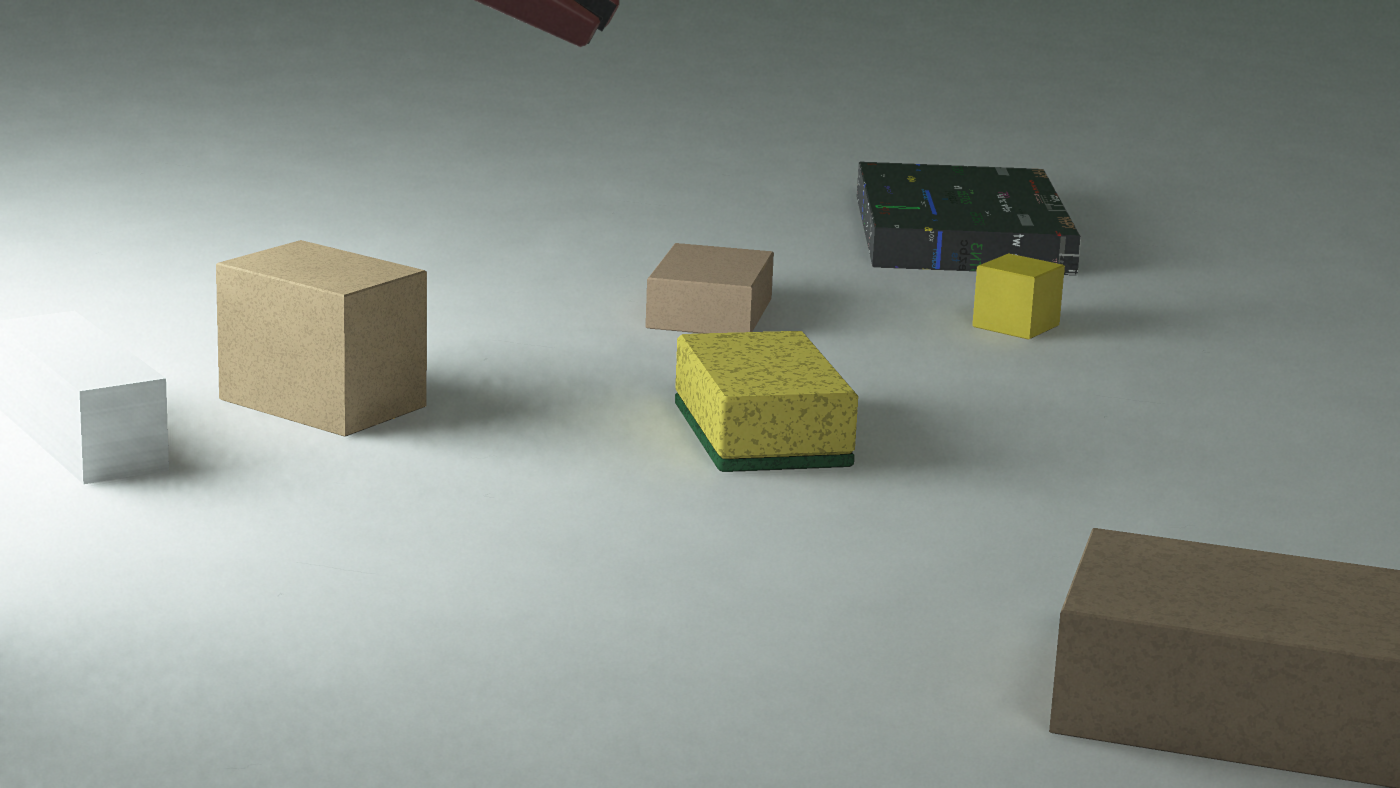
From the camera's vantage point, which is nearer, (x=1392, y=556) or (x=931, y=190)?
(x=1392, y=556)

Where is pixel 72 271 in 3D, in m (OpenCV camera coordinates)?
(-0.349, -0.068, 1.364)

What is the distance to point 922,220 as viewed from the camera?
57.09 inches

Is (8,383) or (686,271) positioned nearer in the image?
(8,383)

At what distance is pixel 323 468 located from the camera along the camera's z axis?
3.563 ft

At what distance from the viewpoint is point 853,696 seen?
886mm

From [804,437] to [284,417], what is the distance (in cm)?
24.5

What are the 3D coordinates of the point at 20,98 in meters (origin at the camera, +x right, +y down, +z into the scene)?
(-0.494, -0.215, 1.783)

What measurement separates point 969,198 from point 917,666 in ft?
2.097

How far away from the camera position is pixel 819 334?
1.307m

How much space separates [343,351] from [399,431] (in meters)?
0.049

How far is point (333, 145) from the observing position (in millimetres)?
1681

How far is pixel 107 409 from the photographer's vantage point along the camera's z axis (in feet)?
3.451

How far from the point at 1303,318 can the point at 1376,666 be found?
1.892 feet

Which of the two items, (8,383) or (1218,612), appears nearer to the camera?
(1218,612)

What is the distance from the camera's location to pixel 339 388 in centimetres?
111.9

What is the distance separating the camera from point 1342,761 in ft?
2.743
